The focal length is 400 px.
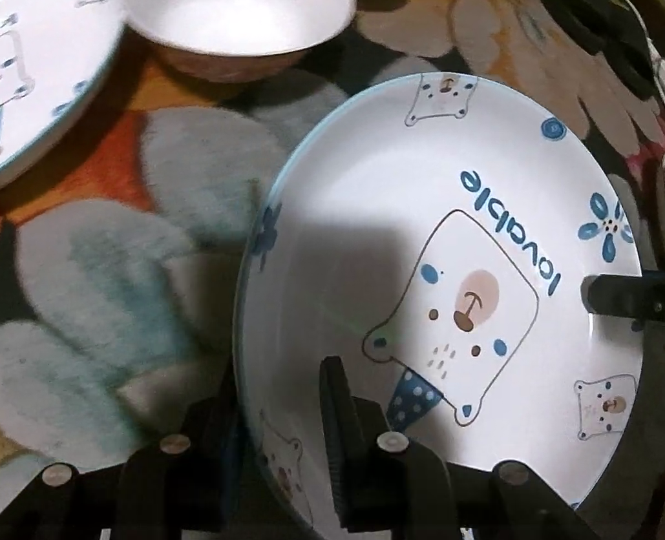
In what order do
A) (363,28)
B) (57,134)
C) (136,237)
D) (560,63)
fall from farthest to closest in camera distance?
(560,63)
(363,28)
(136,237)
(57,134)

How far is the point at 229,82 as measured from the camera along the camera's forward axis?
0.558ft

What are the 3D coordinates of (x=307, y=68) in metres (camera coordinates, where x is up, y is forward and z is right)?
(0.114, 0.204, -0.012)

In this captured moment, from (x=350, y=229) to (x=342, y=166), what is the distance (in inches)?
0.85

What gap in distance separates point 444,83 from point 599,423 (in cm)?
16.3

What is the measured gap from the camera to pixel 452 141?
0.150 meters

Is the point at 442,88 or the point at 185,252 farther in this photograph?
the point at 185,252

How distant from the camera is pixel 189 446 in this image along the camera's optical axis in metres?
0.075

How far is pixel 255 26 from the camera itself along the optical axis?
0.183 m

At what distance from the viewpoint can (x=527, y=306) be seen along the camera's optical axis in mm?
160

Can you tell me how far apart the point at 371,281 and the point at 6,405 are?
0.521 ft

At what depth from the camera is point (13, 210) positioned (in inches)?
5.43

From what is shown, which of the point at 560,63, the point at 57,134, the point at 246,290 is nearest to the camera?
the point at 246,290

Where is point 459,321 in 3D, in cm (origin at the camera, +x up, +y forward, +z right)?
(-2.0, 14.9, 5.0)

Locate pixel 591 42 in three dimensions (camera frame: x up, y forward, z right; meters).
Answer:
(0.254, 0.326, 0.303)

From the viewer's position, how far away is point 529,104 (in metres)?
0.142

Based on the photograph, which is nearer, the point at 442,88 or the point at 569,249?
the point at 442,88

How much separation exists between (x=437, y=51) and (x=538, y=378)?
0.715 ft

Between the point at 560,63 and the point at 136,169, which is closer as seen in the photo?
the point at 136,169

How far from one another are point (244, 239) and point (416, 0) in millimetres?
243

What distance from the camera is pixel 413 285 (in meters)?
0.144

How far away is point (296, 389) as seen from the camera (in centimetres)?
11.9

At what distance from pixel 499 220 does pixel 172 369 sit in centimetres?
14.9
